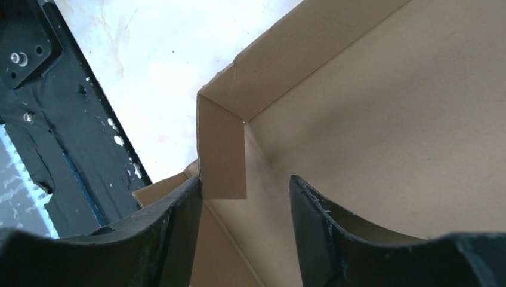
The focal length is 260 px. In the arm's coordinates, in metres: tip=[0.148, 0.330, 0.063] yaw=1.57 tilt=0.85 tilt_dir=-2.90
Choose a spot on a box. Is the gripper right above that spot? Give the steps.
Box: pixel (355, 103)
Spot straight below the gripper: (264, 169)
Error right in the picture: about 0.064 m
Error up in the picture: about 0.048 m
Picture right, in the arm's axes = (cos(yaw), sin(yaw)) = (cos(1.57), sin(1.57)) = (0.001, 1.000)
Picture up, in the arm's axes = (-sin(yaw), cos(yaw)) = (-1.000, 0.001)
Move = error right * picture right + error up * picture up = 0.064 * (0.001, 1.000) + 0.048 * (-1.000, 0.001) = (-0.048, 0.064) m
New position = tip + move = (0.148, 0.330) + (-0.048, 0.064) = (0.100, 0.394) m
Length of the move = sqrt((-0.048)^2 + 0.064^2) = 0.080 m
Lined up (within 0.02 m)? 0.080 >= 0.02, so no
